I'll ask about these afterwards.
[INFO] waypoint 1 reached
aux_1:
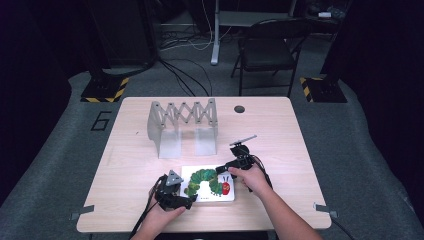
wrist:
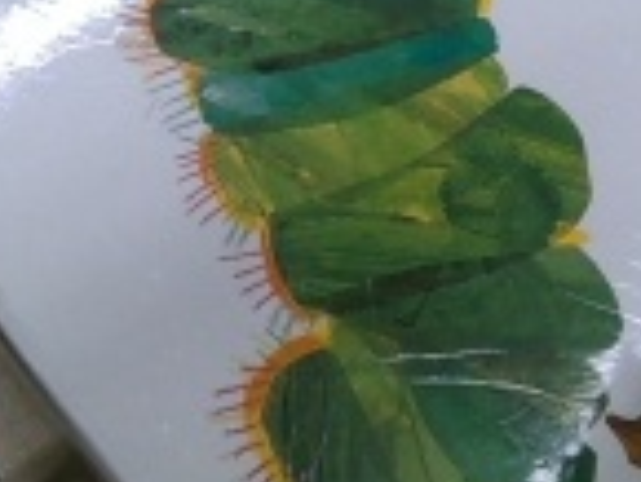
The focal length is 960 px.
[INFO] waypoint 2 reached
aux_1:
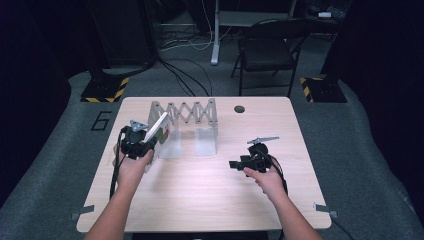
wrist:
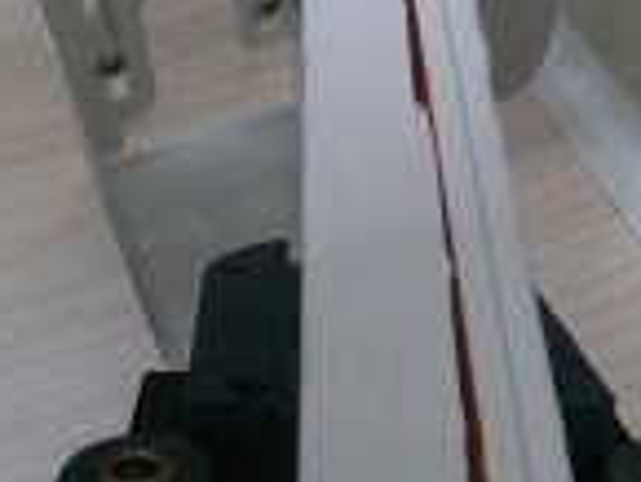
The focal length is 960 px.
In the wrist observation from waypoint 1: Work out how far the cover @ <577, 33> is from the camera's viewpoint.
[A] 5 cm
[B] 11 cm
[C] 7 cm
[B] 11 cm
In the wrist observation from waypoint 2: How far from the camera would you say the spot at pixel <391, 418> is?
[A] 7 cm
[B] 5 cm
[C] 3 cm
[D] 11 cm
[A] 7 cm
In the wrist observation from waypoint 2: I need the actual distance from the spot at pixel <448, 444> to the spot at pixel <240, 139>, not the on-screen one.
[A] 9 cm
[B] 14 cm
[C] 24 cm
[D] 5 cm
[C] 24 cm
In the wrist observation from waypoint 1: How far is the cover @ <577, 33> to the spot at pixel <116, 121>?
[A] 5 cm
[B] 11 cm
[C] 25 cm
[A] 5 cm
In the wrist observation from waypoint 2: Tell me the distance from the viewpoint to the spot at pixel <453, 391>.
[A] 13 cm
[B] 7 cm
[B] 7 cm
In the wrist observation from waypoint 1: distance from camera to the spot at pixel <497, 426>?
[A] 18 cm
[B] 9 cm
[B] 9 cm
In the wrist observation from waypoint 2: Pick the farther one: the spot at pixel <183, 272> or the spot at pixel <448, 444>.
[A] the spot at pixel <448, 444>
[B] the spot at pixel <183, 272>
[B] the spot at pixel <183, 272>
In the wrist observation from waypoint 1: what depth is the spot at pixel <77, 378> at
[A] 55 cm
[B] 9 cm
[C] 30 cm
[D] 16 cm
[B] 9 cm
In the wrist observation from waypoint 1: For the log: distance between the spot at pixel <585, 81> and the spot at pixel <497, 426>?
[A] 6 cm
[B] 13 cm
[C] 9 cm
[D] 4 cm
[D] 4 cm
